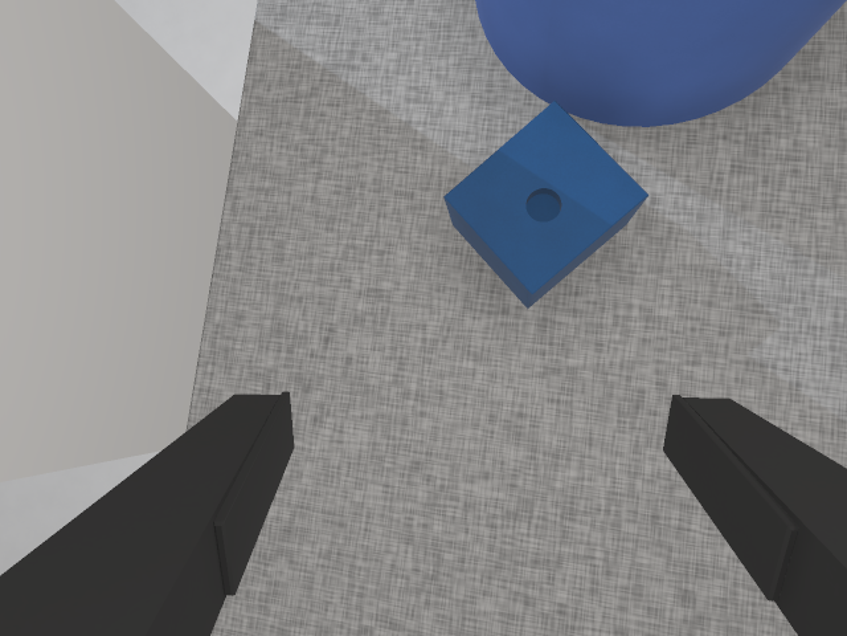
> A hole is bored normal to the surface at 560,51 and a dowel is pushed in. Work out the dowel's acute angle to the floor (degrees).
1
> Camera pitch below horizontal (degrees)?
79
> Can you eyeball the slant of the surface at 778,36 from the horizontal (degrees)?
89
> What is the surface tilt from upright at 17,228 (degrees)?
0
